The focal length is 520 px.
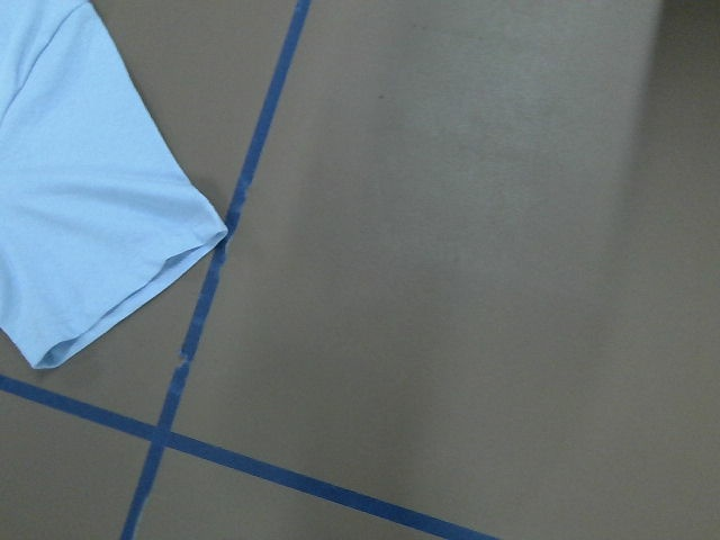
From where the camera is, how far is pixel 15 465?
34.4 centimetres

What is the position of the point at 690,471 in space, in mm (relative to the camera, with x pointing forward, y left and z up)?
(313, -199, -123)

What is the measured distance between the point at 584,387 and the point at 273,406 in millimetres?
197

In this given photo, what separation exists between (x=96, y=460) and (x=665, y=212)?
406 millimetres

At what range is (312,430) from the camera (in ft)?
1.096

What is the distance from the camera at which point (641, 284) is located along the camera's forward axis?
0.332 metres

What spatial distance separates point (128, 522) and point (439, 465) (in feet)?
0.661

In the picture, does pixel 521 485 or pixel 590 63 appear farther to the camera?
pixel 590 63

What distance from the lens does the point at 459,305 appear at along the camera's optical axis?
0.339m

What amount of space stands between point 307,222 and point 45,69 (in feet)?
0.762

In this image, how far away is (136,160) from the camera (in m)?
0.375

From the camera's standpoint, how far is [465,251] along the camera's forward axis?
344 mm

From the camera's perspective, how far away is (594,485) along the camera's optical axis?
12.46 inches

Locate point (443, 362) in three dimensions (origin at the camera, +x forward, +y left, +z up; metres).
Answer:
(0.334, -0.053, -0.061)

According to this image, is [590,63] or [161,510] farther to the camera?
[590,63]

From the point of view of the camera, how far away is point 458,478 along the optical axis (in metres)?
0.323

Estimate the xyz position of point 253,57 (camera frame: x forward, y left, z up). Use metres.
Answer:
(0.381, 0.079, 0.154)

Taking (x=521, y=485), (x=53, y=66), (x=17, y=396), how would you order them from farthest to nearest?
(x=53, y=66), (x=17, y=396), (x=521, y=485)

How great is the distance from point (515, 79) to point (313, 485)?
0.303 metres

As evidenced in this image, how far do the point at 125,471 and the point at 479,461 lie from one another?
228 mm

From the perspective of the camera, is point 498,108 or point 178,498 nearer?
point 178,498

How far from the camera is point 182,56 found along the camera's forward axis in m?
0.386

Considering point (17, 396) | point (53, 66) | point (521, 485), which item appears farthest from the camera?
point (53, 66)
